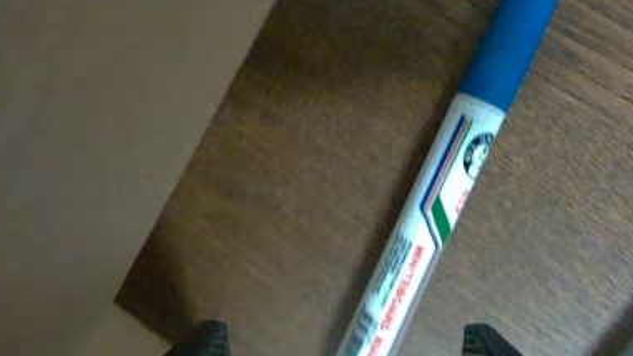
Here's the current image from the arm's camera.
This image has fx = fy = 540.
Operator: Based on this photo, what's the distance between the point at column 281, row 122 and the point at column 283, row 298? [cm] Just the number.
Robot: 5.6
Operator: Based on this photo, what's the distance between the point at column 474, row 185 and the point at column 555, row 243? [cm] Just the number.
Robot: 2.8
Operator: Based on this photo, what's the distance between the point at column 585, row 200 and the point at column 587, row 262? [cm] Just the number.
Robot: 1.8
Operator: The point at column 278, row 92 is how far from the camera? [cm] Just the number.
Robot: 17.2
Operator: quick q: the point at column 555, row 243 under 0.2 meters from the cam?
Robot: yes
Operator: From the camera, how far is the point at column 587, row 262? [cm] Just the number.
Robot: 15.1
